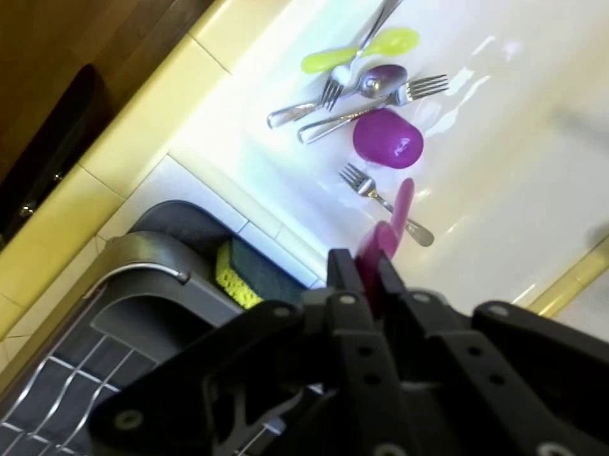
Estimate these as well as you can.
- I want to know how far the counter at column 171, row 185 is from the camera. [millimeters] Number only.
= 444
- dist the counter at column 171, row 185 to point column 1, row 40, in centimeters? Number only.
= 97.8
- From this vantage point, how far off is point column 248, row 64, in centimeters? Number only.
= 41.8
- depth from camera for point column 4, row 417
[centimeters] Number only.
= 42.7
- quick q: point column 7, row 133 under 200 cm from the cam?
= Yes
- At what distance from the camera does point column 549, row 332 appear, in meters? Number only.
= 0.115
